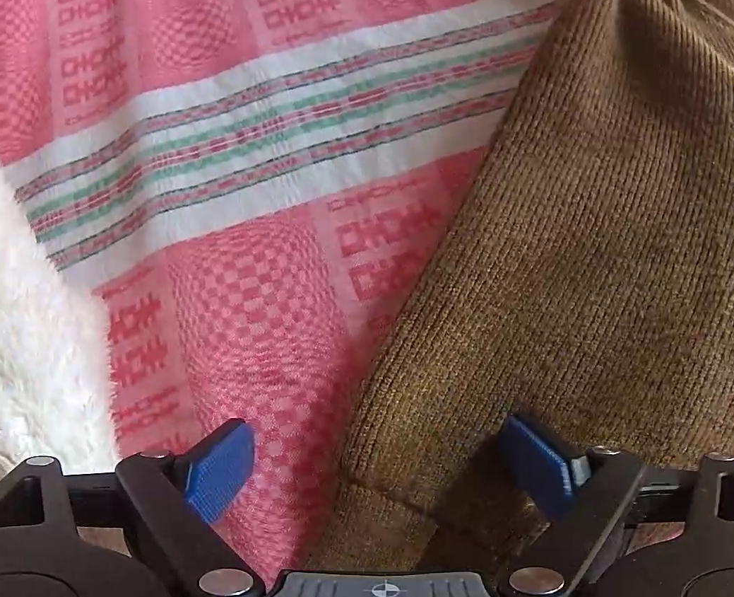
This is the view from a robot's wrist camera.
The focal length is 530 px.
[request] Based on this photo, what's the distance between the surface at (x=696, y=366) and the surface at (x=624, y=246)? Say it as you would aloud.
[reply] five centimetres
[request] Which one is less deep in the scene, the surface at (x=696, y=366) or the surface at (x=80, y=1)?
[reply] the surface at (x=696, y=366)
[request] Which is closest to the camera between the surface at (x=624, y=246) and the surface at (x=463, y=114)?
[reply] the surface at (x=624, y=246)
